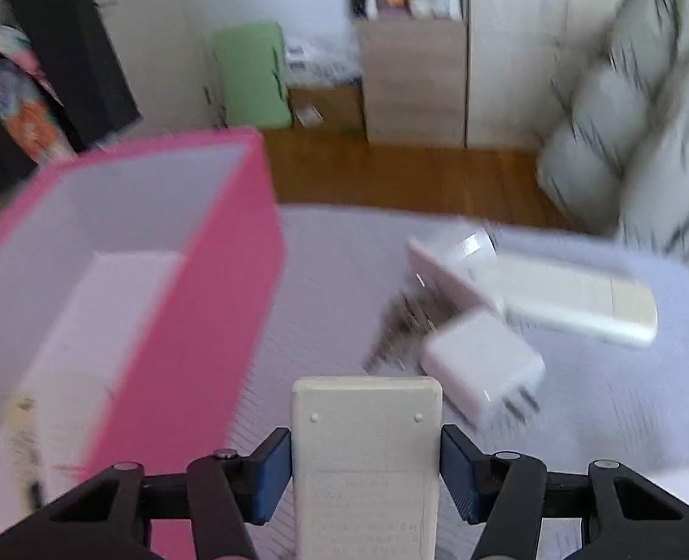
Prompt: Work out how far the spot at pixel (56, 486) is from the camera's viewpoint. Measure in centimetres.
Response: 20 cm

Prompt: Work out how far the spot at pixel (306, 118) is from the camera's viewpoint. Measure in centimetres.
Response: 220 cm

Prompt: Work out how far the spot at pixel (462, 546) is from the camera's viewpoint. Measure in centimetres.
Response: 19 cm

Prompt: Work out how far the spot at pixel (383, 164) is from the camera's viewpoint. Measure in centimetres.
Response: 194 cm

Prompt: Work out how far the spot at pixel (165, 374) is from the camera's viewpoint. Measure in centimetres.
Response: 18 cm

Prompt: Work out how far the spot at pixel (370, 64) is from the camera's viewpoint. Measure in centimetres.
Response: 183 cm

